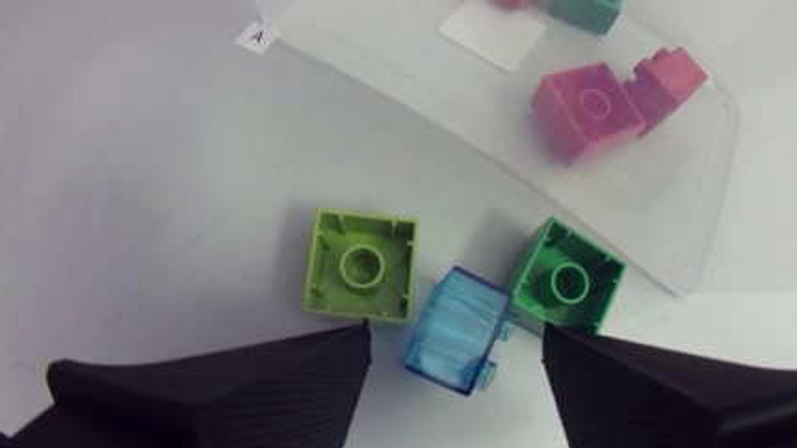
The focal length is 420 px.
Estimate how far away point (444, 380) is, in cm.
10.9
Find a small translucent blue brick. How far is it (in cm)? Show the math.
Pixel: (465, 320)
Opposite edges: (439, 384), (486, 282)
Apparent size = √((486 − 439)² + (384 − 282)²) = 112 px
Real size ≈ 3.1 cm
Depth = focal length × real size / apparent size = 420 × 3.1 / 112 = 11.6 cm
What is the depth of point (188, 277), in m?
0.129
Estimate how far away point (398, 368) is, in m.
0.134
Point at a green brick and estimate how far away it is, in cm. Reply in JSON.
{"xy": [563, 281], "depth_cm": 13.7}
